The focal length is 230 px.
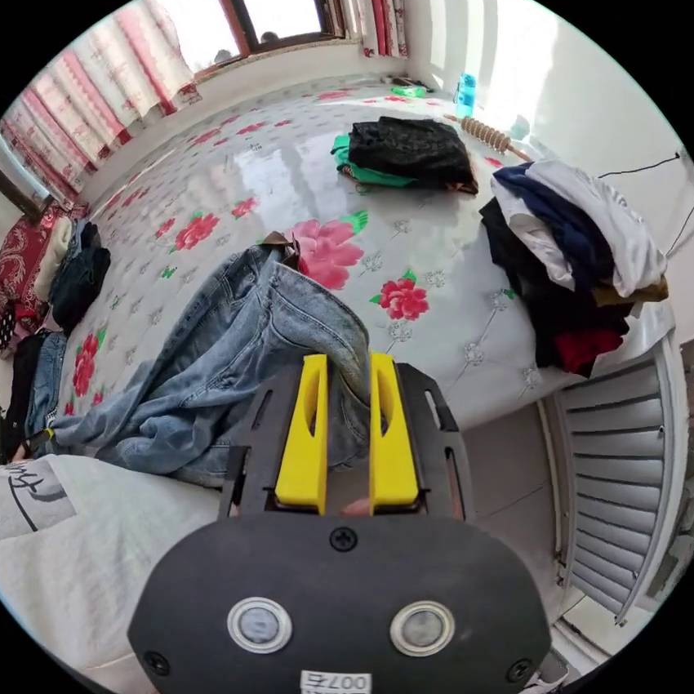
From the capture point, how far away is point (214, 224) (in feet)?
1.80

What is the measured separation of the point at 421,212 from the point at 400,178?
0.353 ft

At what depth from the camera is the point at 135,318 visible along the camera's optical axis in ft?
1.54

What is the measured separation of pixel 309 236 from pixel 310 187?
20.7 cm

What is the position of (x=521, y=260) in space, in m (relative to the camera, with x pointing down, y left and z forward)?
(-0.152, -0.297, 0.313)

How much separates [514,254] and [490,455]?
3.898 feet

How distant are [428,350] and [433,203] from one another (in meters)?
0.39

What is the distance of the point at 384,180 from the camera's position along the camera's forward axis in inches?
19.12

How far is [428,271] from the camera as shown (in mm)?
419

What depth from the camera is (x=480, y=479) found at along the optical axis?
1.03 m

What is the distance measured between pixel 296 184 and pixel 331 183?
10.4 cm

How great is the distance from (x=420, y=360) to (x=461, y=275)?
0.20 metres

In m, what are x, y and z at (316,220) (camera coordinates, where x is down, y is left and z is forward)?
(-0.300, 0.070, 0.498)

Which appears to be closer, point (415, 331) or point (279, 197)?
point (415, 331)

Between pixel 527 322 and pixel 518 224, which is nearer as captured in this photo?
pixel 518 224

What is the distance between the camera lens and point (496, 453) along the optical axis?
106.4 cm

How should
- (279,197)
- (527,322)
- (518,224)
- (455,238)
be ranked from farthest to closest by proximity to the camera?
(279,197) > (455,238) > (527,322) > (518,224)

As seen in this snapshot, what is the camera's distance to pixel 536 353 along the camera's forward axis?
34.5 centimetres

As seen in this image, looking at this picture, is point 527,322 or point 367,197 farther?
point 367,197

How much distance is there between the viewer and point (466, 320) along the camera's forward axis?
37.9cm

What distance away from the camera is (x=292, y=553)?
0.124ft

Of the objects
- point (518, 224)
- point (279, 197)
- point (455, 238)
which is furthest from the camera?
point (279, 197)

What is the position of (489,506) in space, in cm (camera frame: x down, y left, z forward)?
(89.3, -83.6, 97.3)
